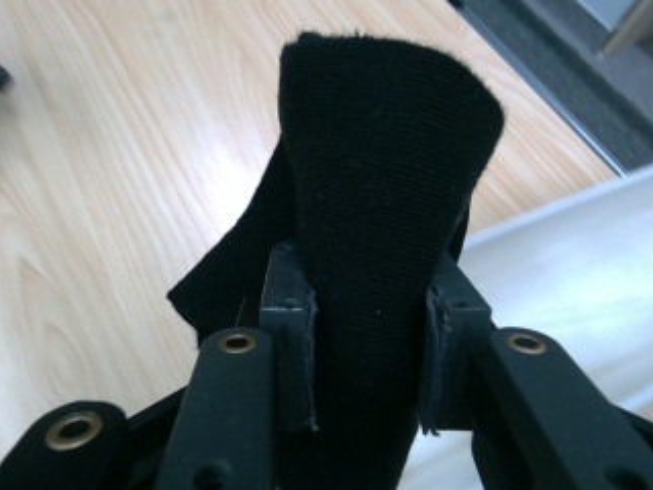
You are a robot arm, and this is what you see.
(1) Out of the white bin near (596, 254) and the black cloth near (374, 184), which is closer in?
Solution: black cloth
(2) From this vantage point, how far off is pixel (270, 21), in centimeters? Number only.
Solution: 44.0
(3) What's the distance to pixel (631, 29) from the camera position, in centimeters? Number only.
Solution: 149.0
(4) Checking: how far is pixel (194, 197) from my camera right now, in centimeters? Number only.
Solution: 34.6
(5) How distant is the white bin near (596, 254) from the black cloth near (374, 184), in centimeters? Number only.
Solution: 35.5
